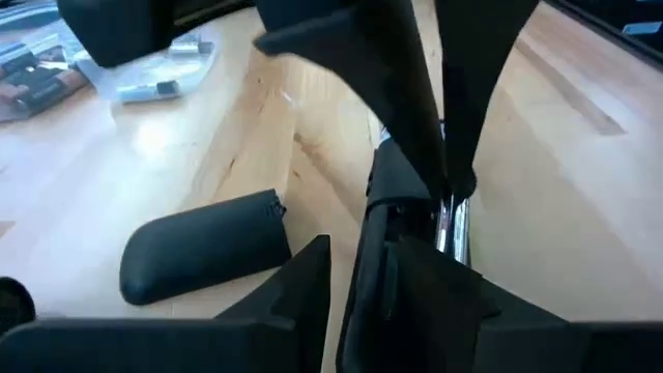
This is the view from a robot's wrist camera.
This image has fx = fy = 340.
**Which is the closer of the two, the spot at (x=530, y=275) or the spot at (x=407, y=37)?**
The spot at (x=407, y=37).

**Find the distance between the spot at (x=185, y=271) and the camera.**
13.2 centimetres.

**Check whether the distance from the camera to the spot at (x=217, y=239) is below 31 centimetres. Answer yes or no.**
Yes.

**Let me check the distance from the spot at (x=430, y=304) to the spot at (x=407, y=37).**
6.9 centimetres.

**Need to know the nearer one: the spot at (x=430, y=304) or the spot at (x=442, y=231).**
The spot at (x=430, y=304).

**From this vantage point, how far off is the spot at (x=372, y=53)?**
8.5 centimetres.

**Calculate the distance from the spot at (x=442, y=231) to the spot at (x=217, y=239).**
9.0 centimetres.

